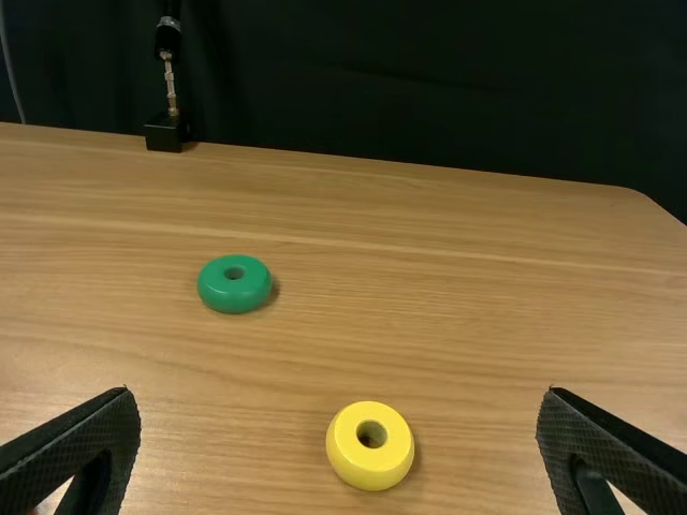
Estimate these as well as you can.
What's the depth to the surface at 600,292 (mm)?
393 mm

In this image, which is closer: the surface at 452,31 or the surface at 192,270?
the surface at 192,270

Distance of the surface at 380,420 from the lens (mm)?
235 mm

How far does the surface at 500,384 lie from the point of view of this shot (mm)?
291 mm

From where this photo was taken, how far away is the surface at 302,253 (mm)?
396 mm

